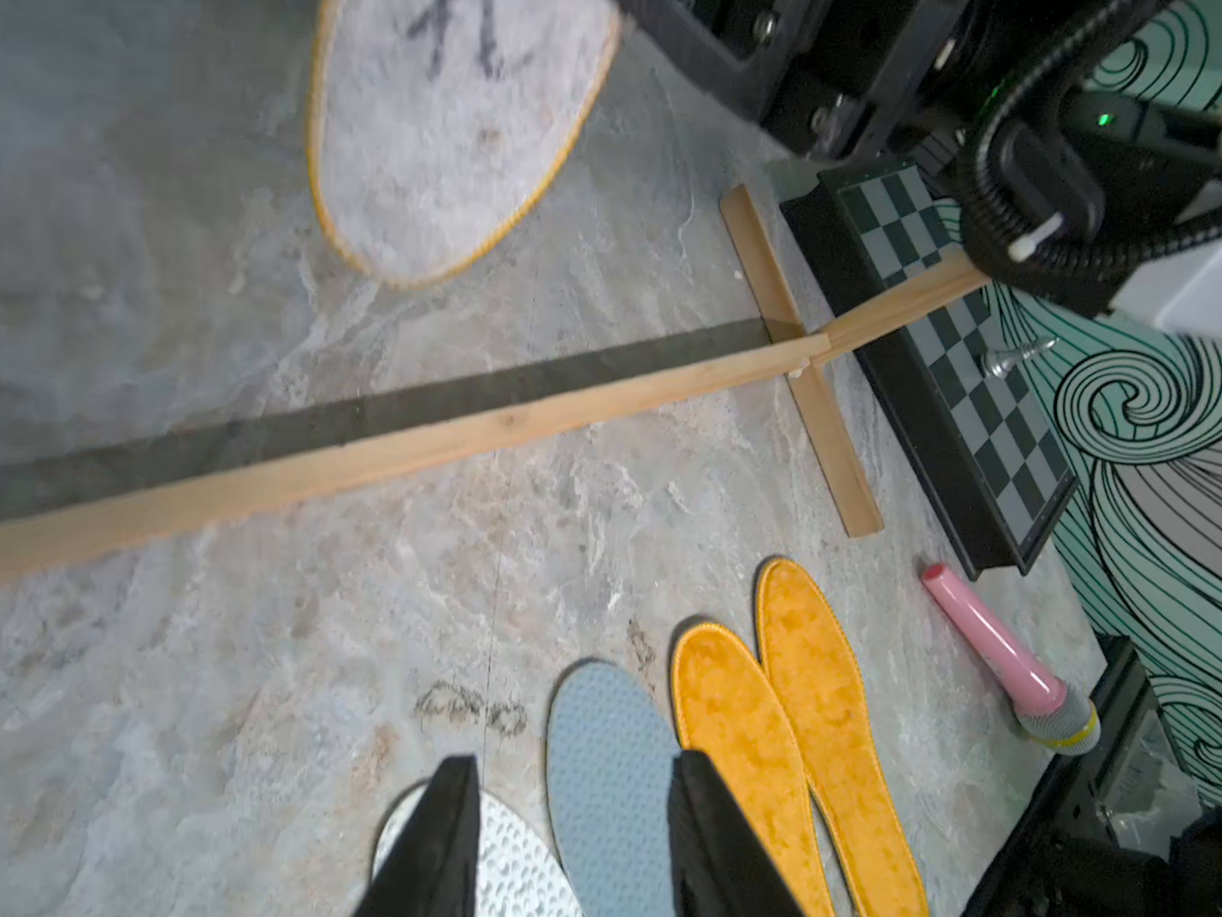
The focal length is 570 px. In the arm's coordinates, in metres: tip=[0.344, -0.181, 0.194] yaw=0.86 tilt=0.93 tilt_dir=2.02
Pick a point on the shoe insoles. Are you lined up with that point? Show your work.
Shoe insoles: pixel (453, 105)
Where the gripper would land if it went straight down: (372, 717)
Offset right in the picture ≈ -0.022 m (measured parallel to the ground, though from here the point appears right of the landing spot)
Offset up in the picture ≈ 0.160 m
Picture right, in the arm's axes = (cos(yaw), sin(yaw)) = (cos(0.86), sin(0.86)) = (0.652, 0.758)
Picture up, in the arm's axes = (-sin(yaw), cos(yaw)) = (-0.758, 0.652)
Move = offset right × picture right + offset up × picture up = -0.022 × (0.652, 0.758) + 0.160 × (-0.758, 0.652) = (-0.136, 0.088) m
Goal = tip + move = (0.344, -0.181) + (-0.136, 0.088) = (0.208, -0.093) m
Length of the move = √((-0.136)² + 0.088²) = 0.162 m
Lined up (within 0.02 m)? 0.162 ≥ 0.02, so no
